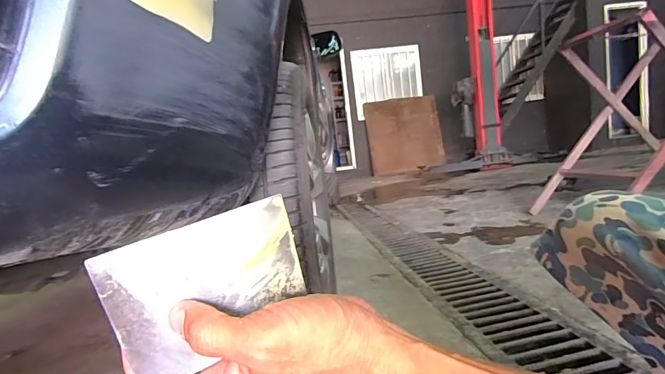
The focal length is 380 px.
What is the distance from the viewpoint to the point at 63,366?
42.35 inches

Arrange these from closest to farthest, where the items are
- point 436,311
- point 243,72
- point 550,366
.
point 243,72 → point 550,366 → point 436,311

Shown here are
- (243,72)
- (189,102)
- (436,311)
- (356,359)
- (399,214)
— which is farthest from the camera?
(399,214)

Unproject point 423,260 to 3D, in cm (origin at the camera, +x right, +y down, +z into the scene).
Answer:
(41.4, 33.4, 172.9)

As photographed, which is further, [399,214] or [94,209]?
[399,214]

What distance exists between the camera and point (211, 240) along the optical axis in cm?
24.7

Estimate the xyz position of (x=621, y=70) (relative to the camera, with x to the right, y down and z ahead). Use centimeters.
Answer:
(164.9, -66.1, 218.0)

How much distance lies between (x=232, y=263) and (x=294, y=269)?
39 millimetres

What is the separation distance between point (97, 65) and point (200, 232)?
149 mm

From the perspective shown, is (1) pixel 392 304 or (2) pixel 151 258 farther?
(1) pixel 392 304

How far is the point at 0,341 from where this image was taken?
123.3 cm

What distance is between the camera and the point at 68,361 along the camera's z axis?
1.100m

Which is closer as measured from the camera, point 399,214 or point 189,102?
point 189,102

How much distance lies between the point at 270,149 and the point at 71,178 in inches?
16.63

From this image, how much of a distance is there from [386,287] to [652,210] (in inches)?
40.89

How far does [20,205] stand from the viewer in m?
0.269

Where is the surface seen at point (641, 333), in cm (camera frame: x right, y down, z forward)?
(34.6, 16.5, 42.0)

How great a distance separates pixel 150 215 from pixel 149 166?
0.226 ft

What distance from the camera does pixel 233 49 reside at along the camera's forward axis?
0.456 meters

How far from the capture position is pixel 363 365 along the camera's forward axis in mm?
209

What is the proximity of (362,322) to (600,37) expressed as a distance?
7.841 ft

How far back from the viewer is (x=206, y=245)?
0.246m

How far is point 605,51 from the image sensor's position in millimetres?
2073
